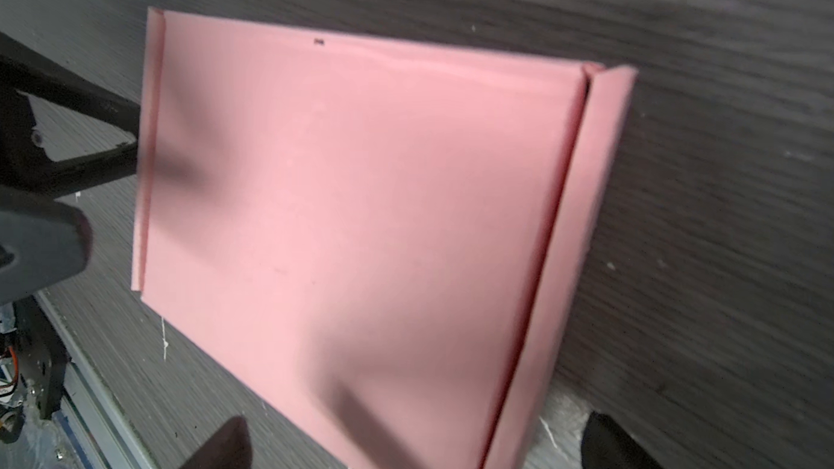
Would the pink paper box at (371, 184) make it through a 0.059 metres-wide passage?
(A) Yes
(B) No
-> B
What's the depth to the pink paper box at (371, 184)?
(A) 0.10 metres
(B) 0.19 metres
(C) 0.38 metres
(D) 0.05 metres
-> A
